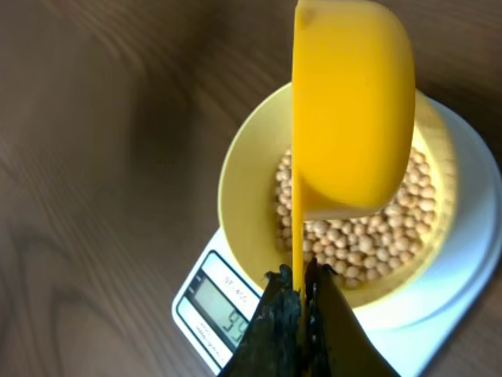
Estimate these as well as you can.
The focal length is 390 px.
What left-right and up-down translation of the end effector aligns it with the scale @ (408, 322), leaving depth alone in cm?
Right 6 cm; down 8 cm.
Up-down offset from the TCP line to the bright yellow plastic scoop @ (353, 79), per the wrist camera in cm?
Up 5 cm.
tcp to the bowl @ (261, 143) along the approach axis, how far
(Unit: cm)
Roughly 13 cm.
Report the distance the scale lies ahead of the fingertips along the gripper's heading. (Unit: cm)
Roughly 7 cm.
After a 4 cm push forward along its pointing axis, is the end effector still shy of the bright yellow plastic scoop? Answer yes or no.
No.
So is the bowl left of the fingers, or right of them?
Left.
